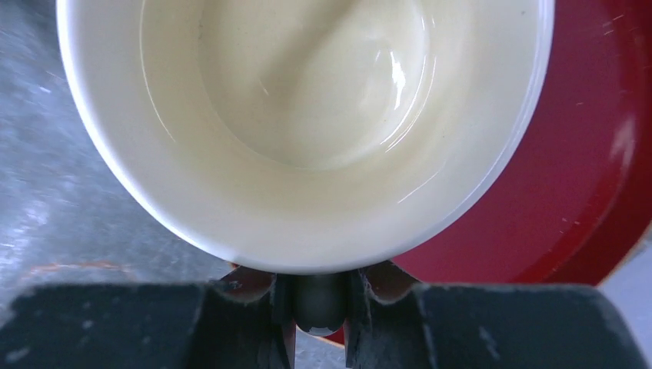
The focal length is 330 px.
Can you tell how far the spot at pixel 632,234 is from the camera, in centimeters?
~22.3 centimeters
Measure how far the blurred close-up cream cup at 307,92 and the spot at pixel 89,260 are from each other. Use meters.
~0.224 meters
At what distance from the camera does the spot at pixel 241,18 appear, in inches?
~4.5 inches
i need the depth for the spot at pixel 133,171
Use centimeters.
~7.7 centimeters
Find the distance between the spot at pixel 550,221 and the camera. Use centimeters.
~24.1 centimeters
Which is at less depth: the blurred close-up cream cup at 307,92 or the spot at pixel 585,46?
the blurred close-up cream cup at 307,92
